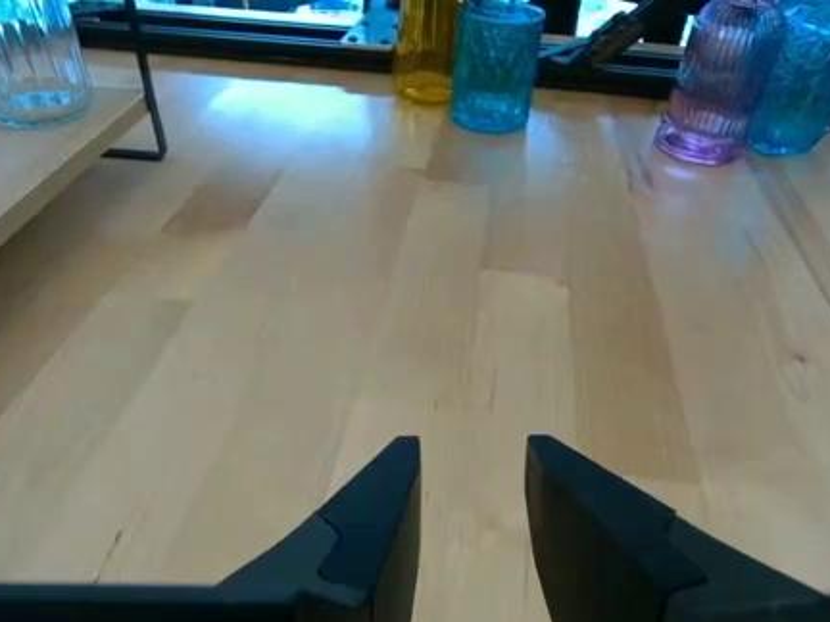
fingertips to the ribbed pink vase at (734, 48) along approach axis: 14 in
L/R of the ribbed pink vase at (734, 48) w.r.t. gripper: Right
